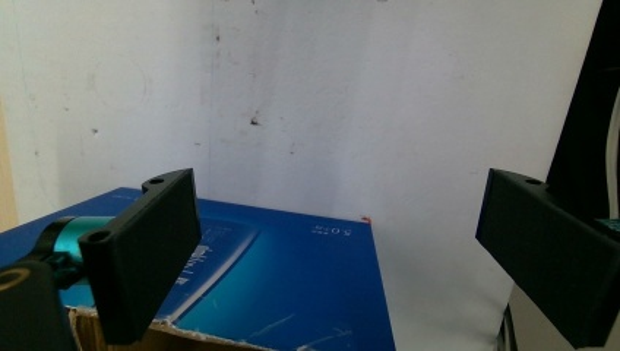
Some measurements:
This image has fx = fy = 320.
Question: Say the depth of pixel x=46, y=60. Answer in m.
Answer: I'd estimate 0.283 metres.

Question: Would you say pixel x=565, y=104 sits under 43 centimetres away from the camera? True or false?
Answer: True

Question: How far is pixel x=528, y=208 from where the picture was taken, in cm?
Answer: Close to 8.2 centimetres.

